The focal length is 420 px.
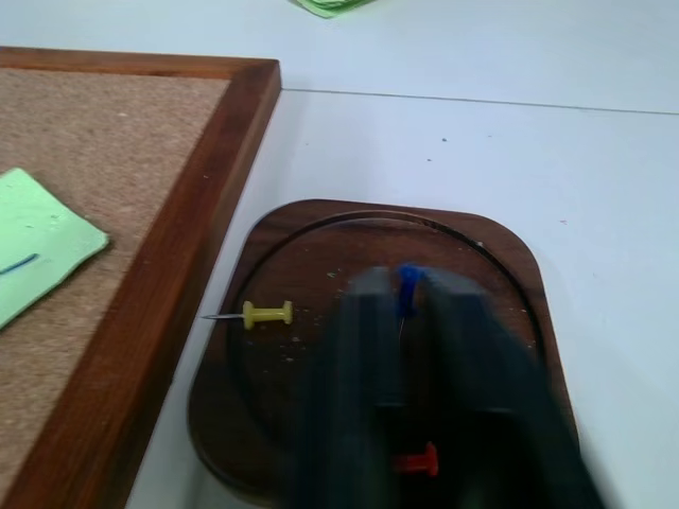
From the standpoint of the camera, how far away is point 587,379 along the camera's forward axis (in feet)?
0.371

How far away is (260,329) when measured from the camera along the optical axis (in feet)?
0.380

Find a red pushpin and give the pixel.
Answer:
(416, 461)

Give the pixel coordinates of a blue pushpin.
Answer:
[408, 290]

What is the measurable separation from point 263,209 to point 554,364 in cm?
10.5

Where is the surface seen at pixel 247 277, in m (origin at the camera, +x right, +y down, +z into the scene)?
(-0.026, 0.007, 0.126)

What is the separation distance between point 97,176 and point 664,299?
201 millimetres

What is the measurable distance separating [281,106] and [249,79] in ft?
0.067

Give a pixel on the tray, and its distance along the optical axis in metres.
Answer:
(319,249), 0.134 metres

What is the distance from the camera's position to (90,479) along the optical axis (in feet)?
0.286

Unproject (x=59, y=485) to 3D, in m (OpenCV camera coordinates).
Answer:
(-0.058, 0.048, 0.086)

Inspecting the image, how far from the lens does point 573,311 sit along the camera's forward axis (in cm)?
12.8

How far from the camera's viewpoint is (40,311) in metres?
0.116

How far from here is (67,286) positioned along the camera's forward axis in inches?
4.78

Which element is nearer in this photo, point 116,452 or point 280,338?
point 116,452

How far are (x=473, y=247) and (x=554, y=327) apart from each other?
3.4 cm

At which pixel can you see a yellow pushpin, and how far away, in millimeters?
(263, 314), 117 millimeters

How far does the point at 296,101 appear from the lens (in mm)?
201

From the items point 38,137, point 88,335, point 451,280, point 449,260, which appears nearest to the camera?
point 451,280

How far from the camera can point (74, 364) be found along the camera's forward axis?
10.6cm

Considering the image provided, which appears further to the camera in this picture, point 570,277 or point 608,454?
point 570,277
